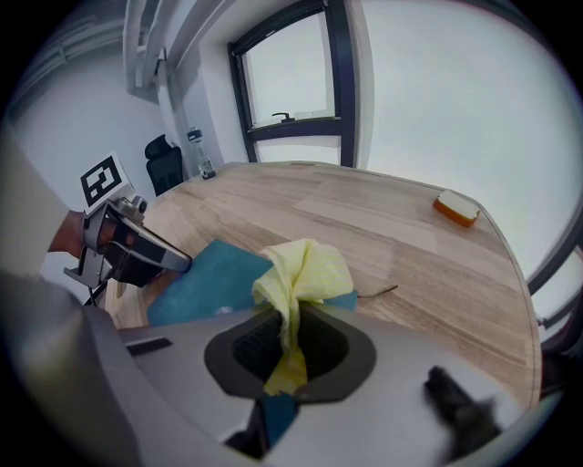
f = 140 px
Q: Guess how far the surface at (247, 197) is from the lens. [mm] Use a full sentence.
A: From the viewpoint of this photo, the surface at (247, 197) is 335 mm away.
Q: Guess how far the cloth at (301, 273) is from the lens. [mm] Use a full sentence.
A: From the viewpoint of this photo, the cloth at (301, 273) is 107 mm away.
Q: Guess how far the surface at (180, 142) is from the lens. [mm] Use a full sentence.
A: From the viewpoint of this photo, the surface at (180, 142) is 1085 mm away.
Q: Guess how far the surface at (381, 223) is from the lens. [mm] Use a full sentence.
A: From the viewpoint of this photo, the surface at (381, 223) is 204 mm away.
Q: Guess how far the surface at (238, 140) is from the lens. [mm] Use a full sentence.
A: From the viewpoint of this photo, the surface at (238, 140) is 1034 mm away.
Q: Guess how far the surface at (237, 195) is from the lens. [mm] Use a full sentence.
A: From the viewpoint of this photo, the surface at (237, 195) is 357 mm away.
